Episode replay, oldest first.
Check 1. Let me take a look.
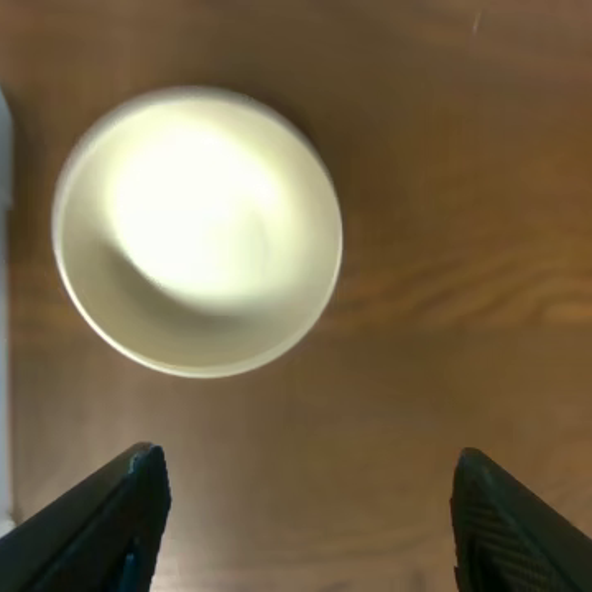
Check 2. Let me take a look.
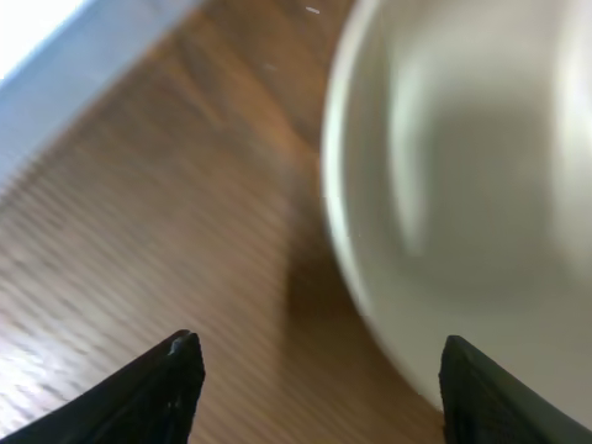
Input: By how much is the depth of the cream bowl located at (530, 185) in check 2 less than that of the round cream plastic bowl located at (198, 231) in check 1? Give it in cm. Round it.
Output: 20 centimetres.
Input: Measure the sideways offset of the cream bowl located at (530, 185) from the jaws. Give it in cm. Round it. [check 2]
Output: 10 centimetres to the right.
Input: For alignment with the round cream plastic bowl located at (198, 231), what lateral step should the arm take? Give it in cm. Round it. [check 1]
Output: 8 centimetres to the left.
